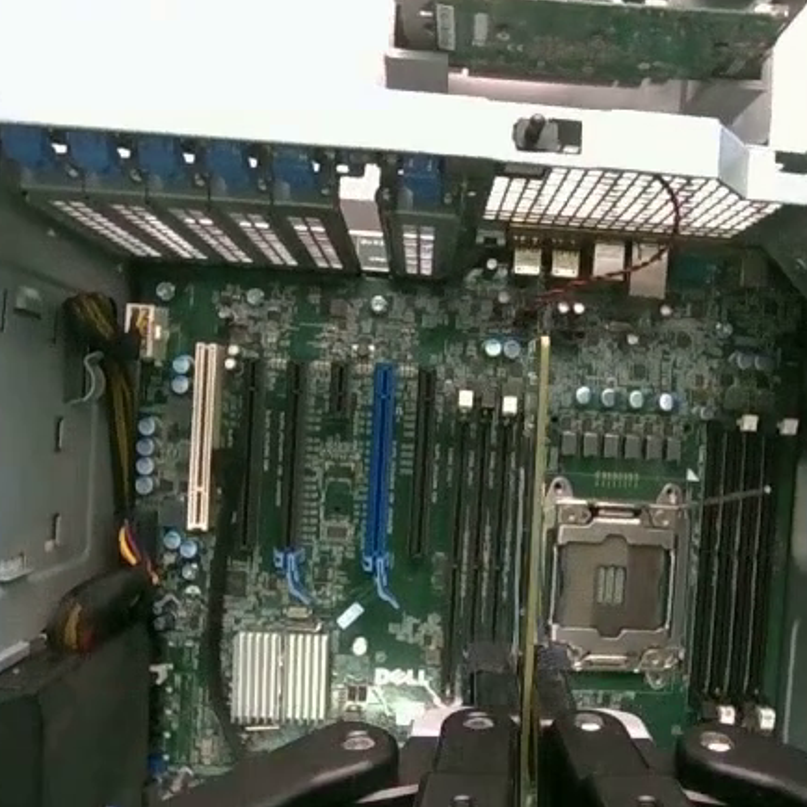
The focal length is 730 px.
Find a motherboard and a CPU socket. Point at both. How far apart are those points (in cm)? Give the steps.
Motherboard: pixel (406, 478), depth ≈ 35.3 cm
CPU socket: pixel (616, 553), depth ≈ 36.0 cm
Offset in the image plane ≈ 10.9 cm
Depth offset = 36.0 - 35.3 = 0.7 cm
Total distance = √(offset in the image plane² + depth offset²) = √(10.9² + 0.7²) = 10.9 cm
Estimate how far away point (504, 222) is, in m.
0.317
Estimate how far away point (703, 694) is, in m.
0.363
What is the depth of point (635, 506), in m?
0.359
